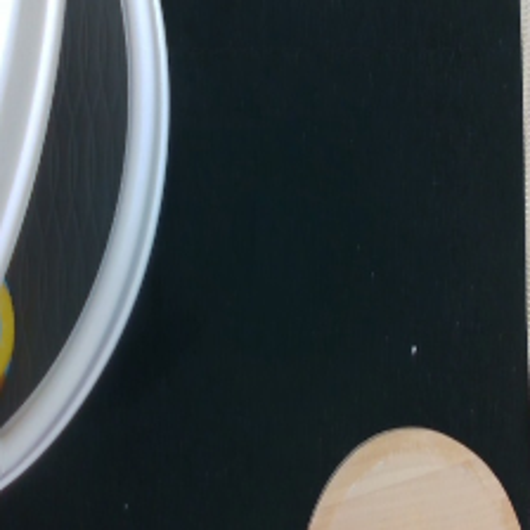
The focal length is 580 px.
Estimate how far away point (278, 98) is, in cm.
33.3
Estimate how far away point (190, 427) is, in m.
0.33
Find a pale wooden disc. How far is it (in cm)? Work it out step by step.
Pixel: (415, 486)
Endpoints: (330, 479), (498, 479)
Apparent size = 498 − 330 = 168 px
Real size ≈ 9.2 cm
Distance = focal length × real size / apparent size = 580 × 9.2 / 168 = 31.8 cm
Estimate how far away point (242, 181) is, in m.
0.33
